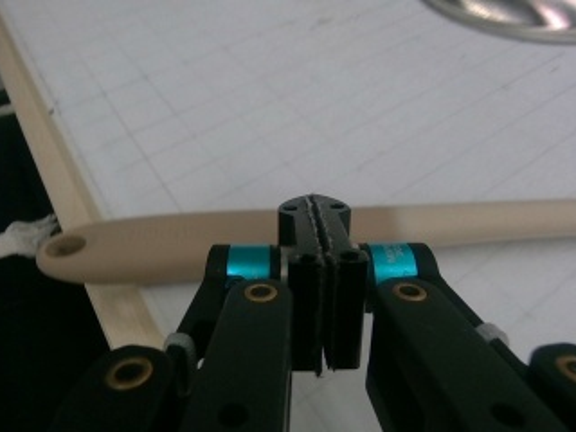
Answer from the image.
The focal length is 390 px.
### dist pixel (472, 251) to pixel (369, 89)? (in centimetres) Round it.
roughly 10 centimetres

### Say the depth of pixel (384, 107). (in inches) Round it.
I'd estimate 7 inches.

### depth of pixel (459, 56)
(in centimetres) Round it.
Around 21 centimetres.

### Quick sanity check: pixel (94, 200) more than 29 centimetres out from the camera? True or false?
False

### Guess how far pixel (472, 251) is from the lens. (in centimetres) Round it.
14 centimetres from the camera.

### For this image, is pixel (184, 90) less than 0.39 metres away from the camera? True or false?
True

